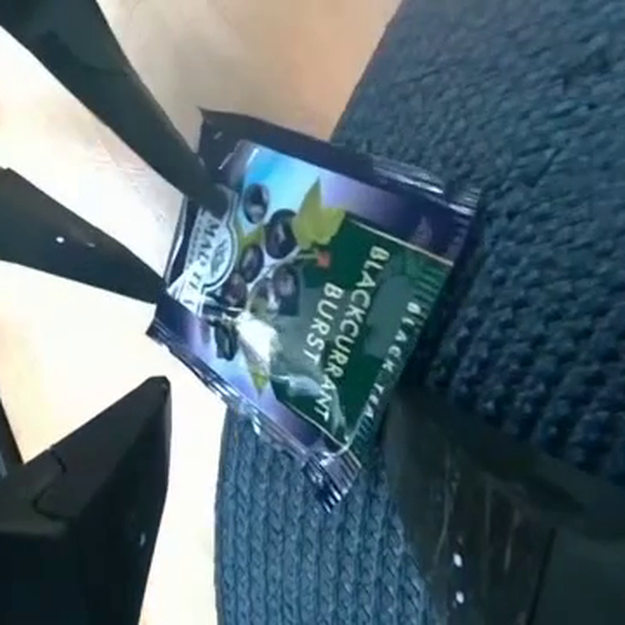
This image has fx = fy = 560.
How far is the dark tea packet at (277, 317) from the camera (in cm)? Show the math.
Actual size ≈ 6.0 cm
Edges: (235, 413), (350, 152)
Apparent size = √((350 − 235)² + (413 − 152)²) = 285 px
Depth = focal length × actual size ÷ apparent size = 560 × 6.0 ÷ 285 = 11.8 cm
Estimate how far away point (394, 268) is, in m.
0.10
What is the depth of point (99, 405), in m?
0.19
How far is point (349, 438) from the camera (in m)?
0.11
